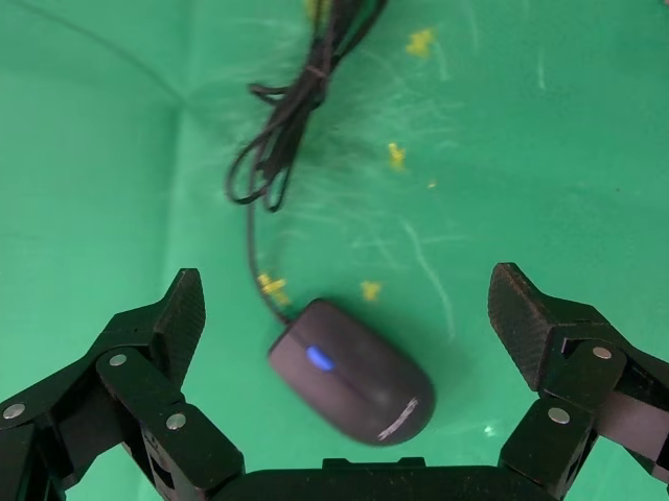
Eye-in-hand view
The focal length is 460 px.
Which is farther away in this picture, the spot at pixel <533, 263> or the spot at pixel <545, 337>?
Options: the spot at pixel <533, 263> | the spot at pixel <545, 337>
the spot at pixel <533, 263>
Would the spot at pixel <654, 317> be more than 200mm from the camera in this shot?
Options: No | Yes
Yes
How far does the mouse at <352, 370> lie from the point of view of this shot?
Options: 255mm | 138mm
255mm
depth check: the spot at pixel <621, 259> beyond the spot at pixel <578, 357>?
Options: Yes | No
Yes
